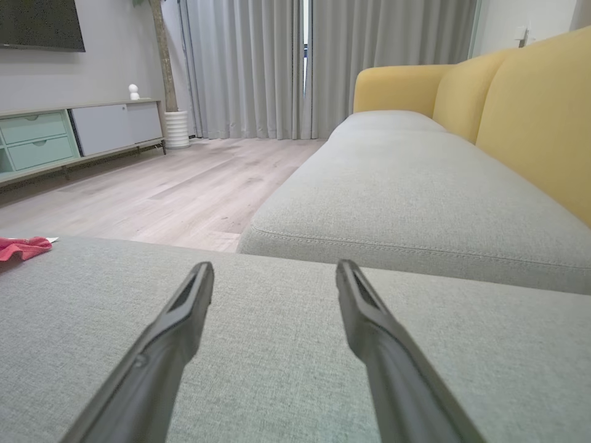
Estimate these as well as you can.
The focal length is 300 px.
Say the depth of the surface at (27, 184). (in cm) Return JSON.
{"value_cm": 201.9}
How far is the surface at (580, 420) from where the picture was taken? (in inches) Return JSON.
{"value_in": 6.2}
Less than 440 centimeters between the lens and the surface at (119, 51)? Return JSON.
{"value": true}
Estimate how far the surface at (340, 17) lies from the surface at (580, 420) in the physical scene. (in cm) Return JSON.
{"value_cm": 355.6}
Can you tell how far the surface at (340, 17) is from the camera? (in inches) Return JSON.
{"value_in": 120.3}
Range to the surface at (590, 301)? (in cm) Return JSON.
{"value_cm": 27.8}
